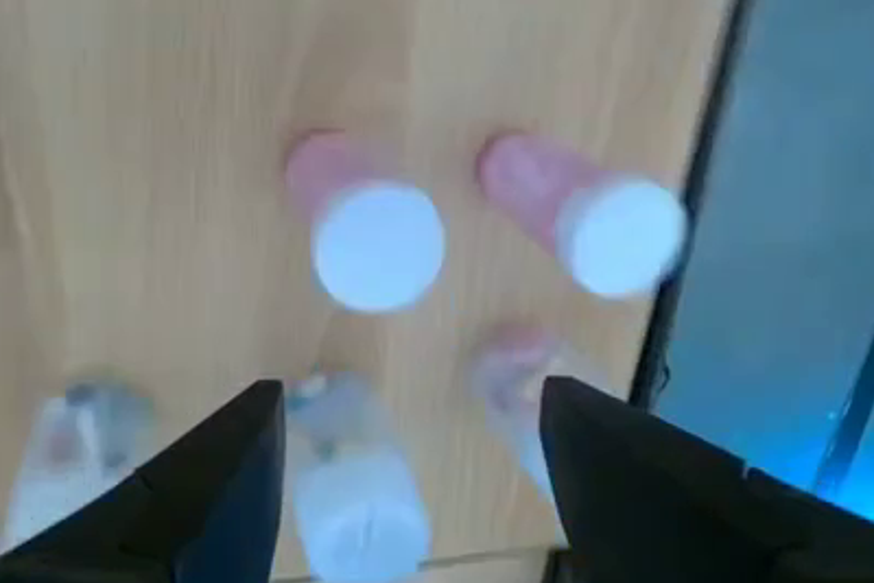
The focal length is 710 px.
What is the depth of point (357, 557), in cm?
16.9
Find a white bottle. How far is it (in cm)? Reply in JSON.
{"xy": [357, 501], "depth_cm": 16.6}
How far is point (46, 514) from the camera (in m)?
0.162
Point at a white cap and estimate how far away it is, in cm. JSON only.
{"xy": [376, 234], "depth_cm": 13.6}
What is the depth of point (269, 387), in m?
0.106
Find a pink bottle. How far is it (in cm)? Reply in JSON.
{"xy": [599, 215], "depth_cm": 14.3}
